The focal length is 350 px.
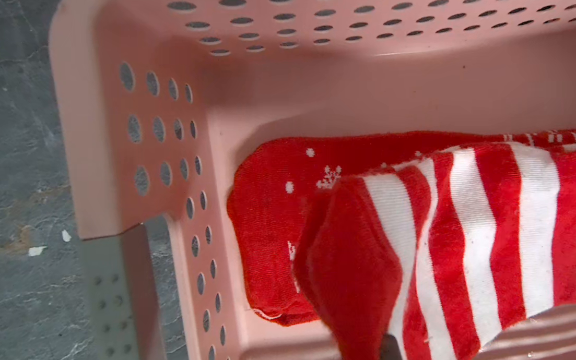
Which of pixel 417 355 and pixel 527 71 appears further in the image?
pixel 527 71

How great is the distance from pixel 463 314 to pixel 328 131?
103mm

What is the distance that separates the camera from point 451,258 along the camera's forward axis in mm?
130

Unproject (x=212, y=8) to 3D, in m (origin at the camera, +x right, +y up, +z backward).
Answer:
(-0.022, 0.051, -0.118)

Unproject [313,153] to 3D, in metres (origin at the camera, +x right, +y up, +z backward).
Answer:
(0.013, 0.012, -0.171)

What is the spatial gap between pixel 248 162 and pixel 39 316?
12.2cm

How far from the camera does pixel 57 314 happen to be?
0.203 meters

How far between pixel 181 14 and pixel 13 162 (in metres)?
0.124

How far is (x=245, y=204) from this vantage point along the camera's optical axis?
178 mm

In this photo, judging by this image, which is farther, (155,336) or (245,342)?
(245,342)

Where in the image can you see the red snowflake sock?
(271, 212)

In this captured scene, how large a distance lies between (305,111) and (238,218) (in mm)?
59

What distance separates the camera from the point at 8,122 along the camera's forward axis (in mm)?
194

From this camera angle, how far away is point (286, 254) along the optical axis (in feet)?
0.575

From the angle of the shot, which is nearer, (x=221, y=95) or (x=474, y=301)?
(x=474, y=301)

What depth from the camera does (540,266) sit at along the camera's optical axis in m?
0.140

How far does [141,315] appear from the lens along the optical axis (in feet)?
0.377

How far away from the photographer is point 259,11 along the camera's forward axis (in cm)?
12.2
